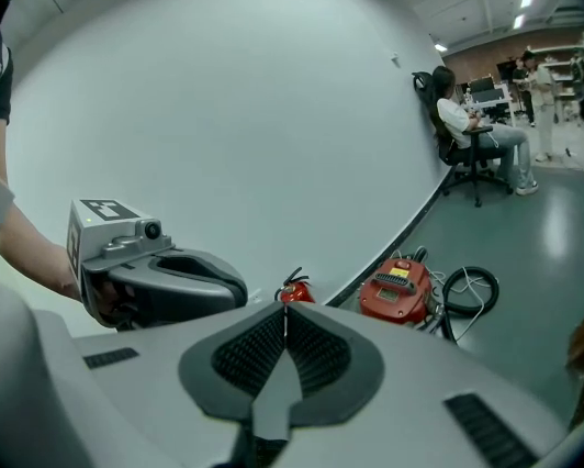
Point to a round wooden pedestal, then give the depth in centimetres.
No round wooden pedestal in view, so I can't say.
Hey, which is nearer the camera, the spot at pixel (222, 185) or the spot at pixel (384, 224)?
the spot at pixel (222, 185)
